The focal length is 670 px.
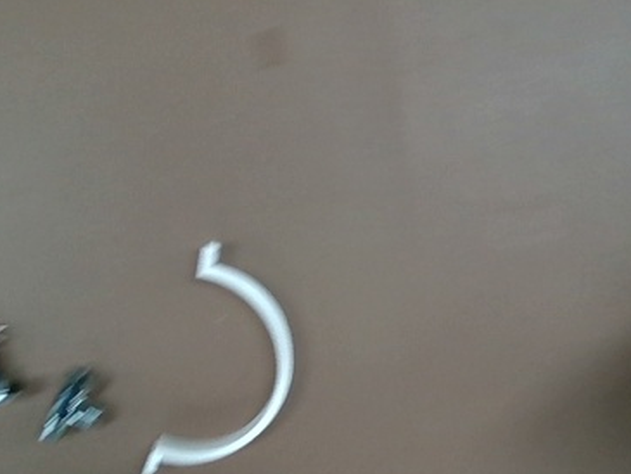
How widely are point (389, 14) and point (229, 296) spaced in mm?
270

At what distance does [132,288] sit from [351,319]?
0.18 m

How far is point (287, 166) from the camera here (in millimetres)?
562

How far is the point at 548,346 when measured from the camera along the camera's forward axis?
578mm

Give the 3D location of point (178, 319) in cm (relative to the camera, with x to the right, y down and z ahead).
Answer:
(-11.4, 6.9, 55.8)

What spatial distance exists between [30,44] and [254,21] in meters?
0.18

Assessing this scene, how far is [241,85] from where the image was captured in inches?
21.98

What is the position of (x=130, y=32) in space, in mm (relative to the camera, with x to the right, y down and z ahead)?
(-150, -166, 552)

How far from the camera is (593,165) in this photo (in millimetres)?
579

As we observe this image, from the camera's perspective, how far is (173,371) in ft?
1.83

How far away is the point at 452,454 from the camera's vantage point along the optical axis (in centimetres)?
57.4

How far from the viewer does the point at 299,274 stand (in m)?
0.56

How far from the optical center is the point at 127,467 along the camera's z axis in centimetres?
55.6

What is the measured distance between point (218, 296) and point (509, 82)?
0.30m

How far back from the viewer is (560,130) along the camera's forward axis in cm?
57.6

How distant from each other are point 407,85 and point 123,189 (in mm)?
250

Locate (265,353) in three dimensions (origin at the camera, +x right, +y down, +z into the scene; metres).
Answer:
(-0.042, 0.099, 0.563)
